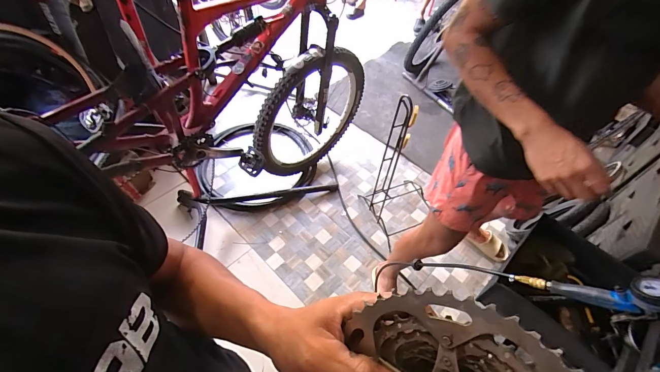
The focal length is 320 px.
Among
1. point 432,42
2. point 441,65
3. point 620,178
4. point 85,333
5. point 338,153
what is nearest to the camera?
point 85,333

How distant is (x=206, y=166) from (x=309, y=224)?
0.671 meters

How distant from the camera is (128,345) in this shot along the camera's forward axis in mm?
227

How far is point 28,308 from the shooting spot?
6.98 inches

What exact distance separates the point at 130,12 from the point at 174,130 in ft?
1.081

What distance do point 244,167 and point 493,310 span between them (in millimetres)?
1020

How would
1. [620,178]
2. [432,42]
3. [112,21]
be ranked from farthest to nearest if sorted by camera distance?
1. [432,42]
2. [620,178]
3. [112,21]

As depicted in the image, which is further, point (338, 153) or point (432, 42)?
point (432, 42)

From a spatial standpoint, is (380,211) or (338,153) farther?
(338,153)

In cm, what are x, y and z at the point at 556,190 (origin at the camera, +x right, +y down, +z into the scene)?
(39.4, 0.8, 55.9)

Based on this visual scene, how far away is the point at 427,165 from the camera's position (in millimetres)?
1987

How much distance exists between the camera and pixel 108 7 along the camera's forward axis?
1.251 meters

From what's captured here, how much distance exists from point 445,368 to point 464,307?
4.6cm

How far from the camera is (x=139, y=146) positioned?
949mm

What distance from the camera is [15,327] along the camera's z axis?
0.552ft

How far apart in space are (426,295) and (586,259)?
977 mm

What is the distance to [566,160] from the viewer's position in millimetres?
531

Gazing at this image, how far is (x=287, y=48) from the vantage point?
165.6 cm

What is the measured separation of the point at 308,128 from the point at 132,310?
1781mm

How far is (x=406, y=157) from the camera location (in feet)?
6.599

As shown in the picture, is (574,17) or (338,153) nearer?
(574,17)

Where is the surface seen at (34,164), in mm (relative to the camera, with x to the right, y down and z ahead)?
(-193, -14, 210)

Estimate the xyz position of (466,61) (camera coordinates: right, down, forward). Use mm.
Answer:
(272, -249, 641)
